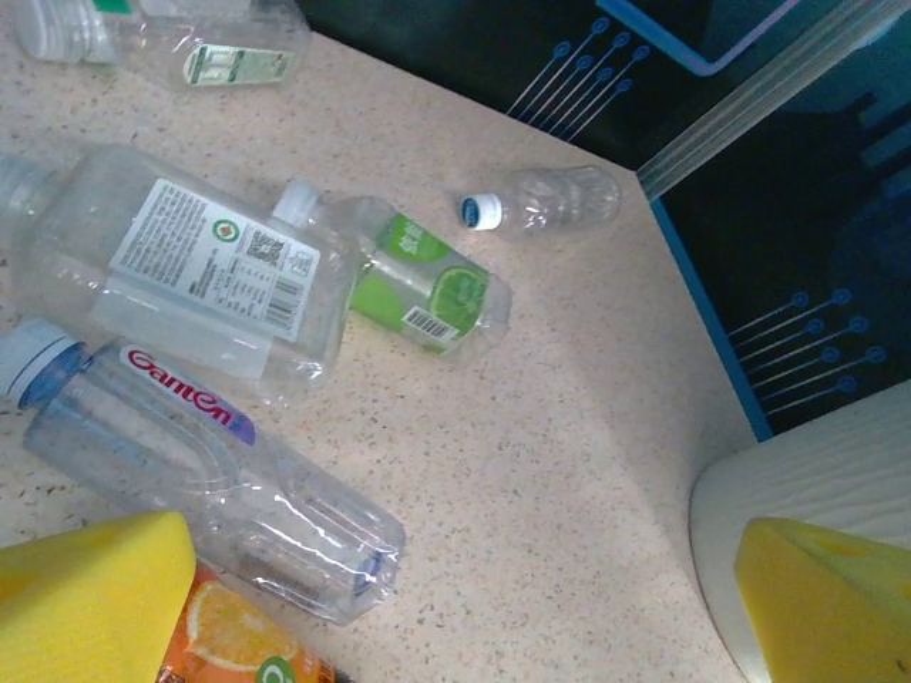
Zoomed in at the top of this image and scrolling down, which of the small bottle at pixel [535, 199] or the white-labelled bottle at pixel [181, 43] comes into view first?
1) the small bottle
2) the white-labelled bottle
2)
If the two objects were actually the same size, which would look bigger in the image, the small bottle at pixel [535, 199] or the orange label at pixel [225, 641]?
1) the small bottle
2) the orange label
2)
From the viewpoint of someone standing in front of the camera but facing away from the lens, on which side, right or left, does the small bottle at pixel [535, 199] sit relative to the orange label at pixel [225, 641]?
1) left
2) right
2)
A graduated filter darkens the photo progressively toward its top edge. Which of the orange label at pixel [225, 641] or the white-labelled bottle at pixel [181, 43] gets darkened more?
1) the orange label
2) the white-labelled bottle
2)
Which way should I push the white-labelled bottle at pixel [181, 43] to get it closer to the small bottle at pixel [535, 199]: left or right, from the camera's view?
1) left
2) right
2)
Would rotating the camera to the left push the orange label at pixel [225, 641] further from the centre of view?
1) yes
2) no
2)
